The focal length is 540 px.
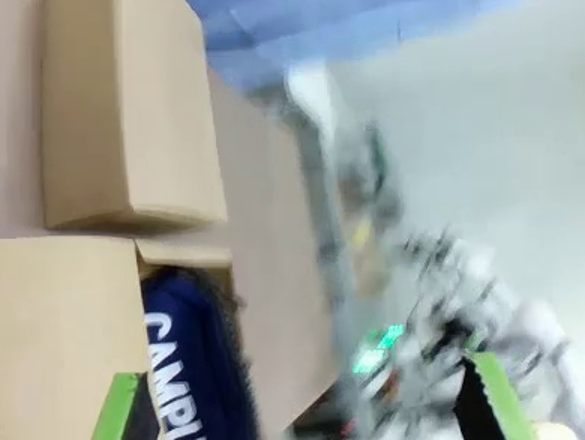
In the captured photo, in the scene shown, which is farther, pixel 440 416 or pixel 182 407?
pixel 440 416

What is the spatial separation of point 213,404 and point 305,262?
2.218 ft

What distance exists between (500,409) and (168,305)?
37.3cm

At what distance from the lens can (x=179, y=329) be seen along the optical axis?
1.487 feet

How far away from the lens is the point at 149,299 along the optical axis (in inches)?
17.25

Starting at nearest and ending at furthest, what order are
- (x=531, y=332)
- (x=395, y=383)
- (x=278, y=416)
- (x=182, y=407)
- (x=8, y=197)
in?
(x=8, y=197) < (x=182, y=407) < (x=278, y=416) < (x=531, y=332) < (x=395, y=383)

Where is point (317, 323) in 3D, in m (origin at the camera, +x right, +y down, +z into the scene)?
(0.053, 0.218, 1.135)

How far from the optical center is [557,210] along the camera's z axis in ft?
10.691

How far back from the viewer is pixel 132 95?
41.6cm

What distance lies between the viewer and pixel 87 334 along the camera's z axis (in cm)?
31.7

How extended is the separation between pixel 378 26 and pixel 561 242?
294.4cm

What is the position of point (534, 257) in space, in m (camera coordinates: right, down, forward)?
(1.556, 0.233, 3.258)

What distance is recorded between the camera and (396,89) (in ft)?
11.929

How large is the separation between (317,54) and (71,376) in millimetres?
671

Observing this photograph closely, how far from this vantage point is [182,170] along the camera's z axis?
18.67 inches

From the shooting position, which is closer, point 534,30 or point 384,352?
point 384,352

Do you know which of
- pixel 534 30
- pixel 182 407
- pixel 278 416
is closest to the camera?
pixel 182 407

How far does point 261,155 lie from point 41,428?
0.752m

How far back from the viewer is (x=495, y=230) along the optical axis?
11.025ft

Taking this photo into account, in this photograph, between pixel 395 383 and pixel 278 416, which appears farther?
pixel 395 383

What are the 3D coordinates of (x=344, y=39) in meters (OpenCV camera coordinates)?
(0.080, -0.278, 0.808)

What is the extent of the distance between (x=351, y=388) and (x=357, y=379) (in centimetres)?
4.2

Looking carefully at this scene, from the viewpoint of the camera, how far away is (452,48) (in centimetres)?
319.6
